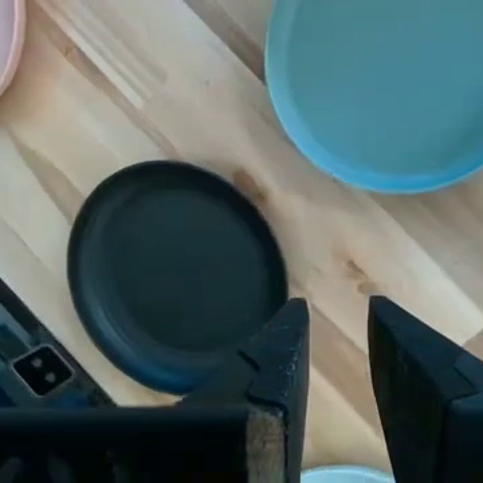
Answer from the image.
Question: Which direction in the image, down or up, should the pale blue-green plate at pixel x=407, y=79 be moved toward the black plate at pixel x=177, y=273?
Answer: Down.

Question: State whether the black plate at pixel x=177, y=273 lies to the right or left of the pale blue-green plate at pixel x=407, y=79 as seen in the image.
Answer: Left.

